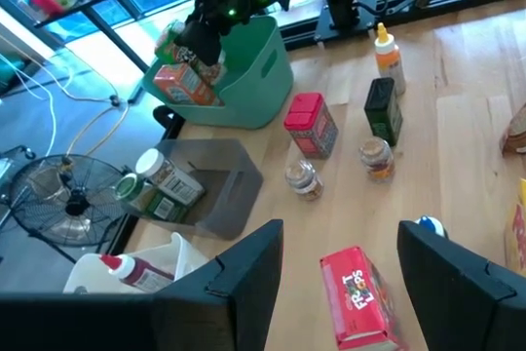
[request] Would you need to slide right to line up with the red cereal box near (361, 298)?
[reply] yes
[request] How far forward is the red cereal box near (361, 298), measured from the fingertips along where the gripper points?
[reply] 0.100 meters
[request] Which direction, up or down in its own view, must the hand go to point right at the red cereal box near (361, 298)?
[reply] down
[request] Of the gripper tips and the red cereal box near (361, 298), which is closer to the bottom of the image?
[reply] the red cereal box near (361, 298)
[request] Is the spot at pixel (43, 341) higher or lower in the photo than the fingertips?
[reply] lower
